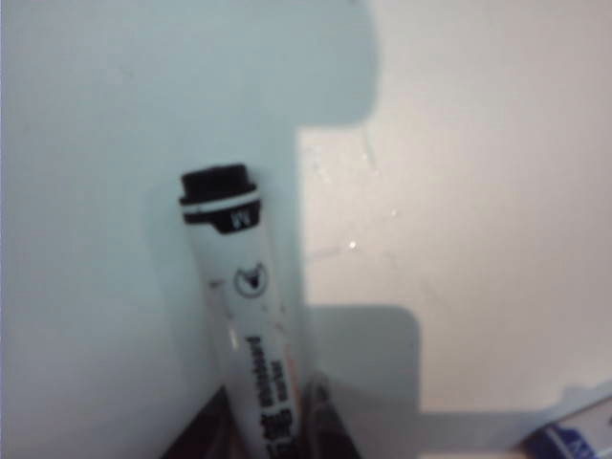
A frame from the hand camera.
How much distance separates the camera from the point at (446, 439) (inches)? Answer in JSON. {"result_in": 4}
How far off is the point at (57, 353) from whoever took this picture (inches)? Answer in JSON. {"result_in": 4}
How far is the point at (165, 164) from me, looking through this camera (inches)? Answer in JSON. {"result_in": 4}
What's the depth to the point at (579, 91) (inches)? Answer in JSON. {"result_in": 4}
